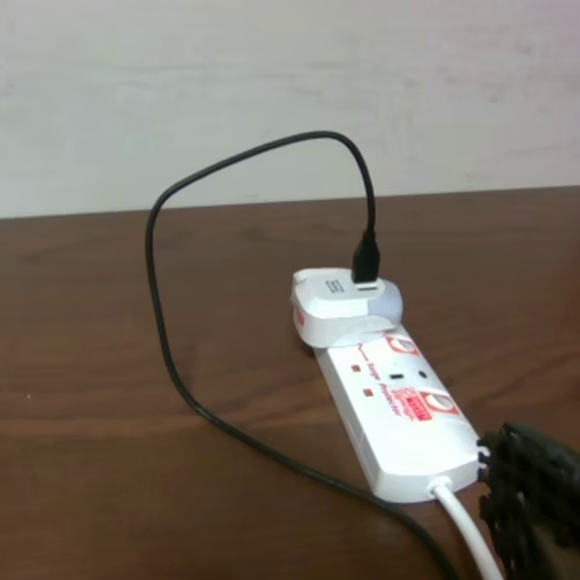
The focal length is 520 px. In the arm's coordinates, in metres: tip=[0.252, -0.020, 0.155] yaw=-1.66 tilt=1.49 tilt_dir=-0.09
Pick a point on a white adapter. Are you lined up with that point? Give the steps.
White adapter: pixel (343, 311)
Spot straight below the gripper: below the picture
Gap right in the picture ≈ 0.077 m
Gap up in the picture ≈ 0.221 m
Picture right, in the arm's axes = (cos(yaw), sin(yaw)) = (cos(-1.66), sin(-1.66)) = (-0.089, -0.996)
Picture up, in the arm's axes = (-sin(yaw), cos(yaw)) = (0.996, -0.089)
Move = gap right × picture right + gap up × picture up = 0.077 × (-0.089, -0.996) + 0.221 × (0.996, -0.089) = (0.213, -0.096) m
New position = tip + move = (0.252, -0.020) + (0.213, -0.096) = (0.465, -0.116) m
Length of the move = √(0.213² + (-0.096)²) = 0.234 m
Lined up (within 0.02 m)? 0.234 ≥ 0.02, so no
